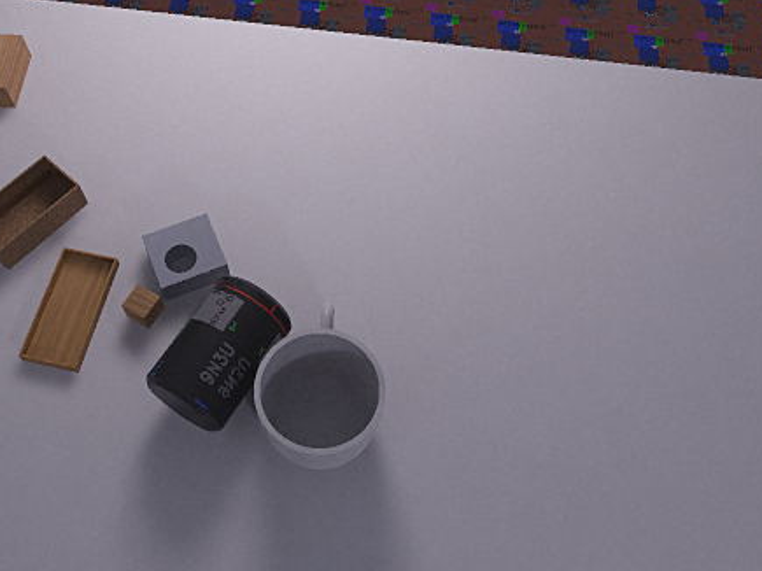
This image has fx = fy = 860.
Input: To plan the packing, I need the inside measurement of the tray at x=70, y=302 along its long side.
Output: approx. 4 inches
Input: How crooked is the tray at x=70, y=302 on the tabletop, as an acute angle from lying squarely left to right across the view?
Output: approx. 79 deg
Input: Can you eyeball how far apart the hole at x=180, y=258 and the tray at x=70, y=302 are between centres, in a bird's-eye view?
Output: approx. 4 inches
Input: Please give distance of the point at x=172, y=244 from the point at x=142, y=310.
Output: approx. 3 inches
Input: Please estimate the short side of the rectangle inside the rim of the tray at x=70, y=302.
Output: approx. 2 inches
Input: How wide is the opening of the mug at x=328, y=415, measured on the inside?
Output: approx. 4 inches
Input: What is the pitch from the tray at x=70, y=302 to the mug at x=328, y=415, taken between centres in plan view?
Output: approx. 10 inches
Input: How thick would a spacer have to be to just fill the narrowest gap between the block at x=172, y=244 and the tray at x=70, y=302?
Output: approx. 1 inch
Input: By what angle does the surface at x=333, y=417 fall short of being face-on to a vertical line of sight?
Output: approx. 0 deg
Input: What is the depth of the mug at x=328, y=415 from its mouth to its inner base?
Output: approx. 3 inches
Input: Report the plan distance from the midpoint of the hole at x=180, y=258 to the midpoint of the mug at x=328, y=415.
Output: approx. 7 inches
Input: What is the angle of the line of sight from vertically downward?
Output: approx. 25 deg
